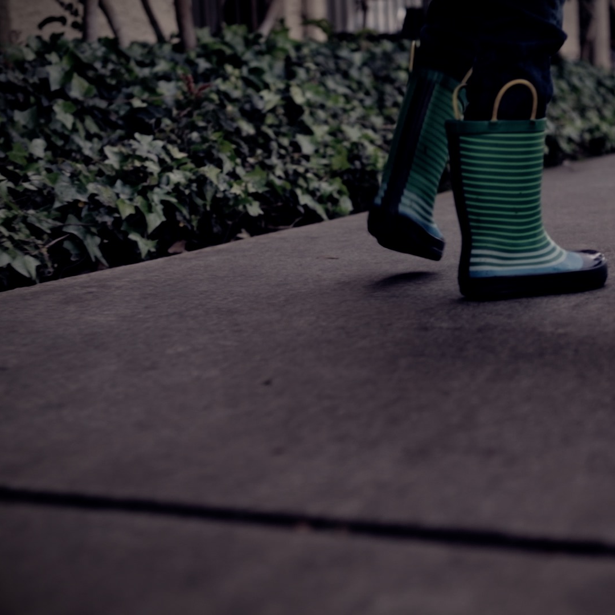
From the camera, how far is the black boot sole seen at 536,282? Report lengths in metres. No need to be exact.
1.5 meters
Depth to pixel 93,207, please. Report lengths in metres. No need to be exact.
1.8 meters
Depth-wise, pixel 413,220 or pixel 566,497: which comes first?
pixel 566,497
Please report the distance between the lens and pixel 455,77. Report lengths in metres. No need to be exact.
1.5 meters
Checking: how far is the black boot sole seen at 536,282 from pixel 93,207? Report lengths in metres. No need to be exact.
0.7 meters
